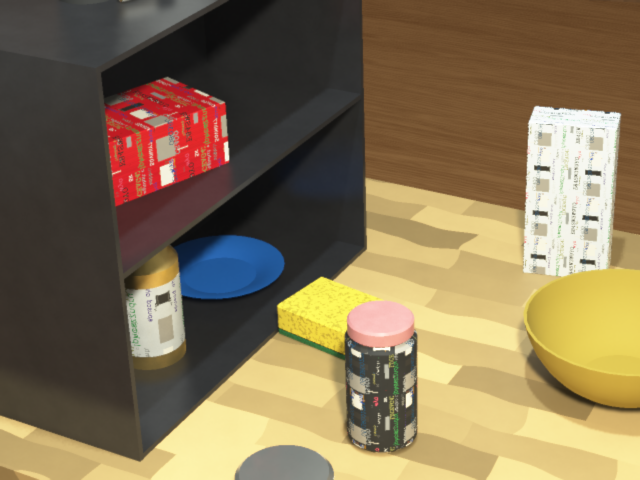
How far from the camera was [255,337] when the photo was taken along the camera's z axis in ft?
4.844

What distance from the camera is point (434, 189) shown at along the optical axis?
3.224 metres

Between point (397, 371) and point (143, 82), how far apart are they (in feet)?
1.530

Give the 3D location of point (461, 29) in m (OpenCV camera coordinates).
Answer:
(0.403, -0.599, 4.123)

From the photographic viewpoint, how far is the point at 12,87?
46.51 inches

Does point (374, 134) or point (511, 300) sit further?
point (374, 134)

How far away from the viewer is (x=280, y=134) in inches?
57.63

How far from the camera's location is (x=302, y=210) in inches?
65.35

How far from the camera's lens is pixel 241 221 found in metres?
1.705

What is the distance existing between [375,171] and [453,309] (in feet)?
5.933

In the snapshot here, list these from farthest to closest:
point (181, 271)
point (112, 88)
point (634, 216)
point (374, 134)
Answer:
point (374, 134), point (634, 216), point (181, 271), point (112, 88)

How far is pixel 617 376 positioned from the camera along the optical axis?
128.2 cm

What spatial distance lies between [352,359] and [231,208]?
485 mm

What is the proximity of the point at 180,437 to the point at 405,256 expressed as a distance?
402mm

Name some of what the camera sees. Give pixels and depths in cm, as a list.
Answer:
- box (570, 190): 152.5 cm
- jar (381, 376): 126.0 cm

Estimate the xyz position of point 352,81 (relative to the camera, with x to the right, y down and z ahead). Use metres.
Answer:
(0.035, -0.170, 1.549)

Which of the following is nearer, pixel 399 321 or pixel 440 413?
pixel 399 321

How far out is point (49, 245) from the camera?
1.242 meters
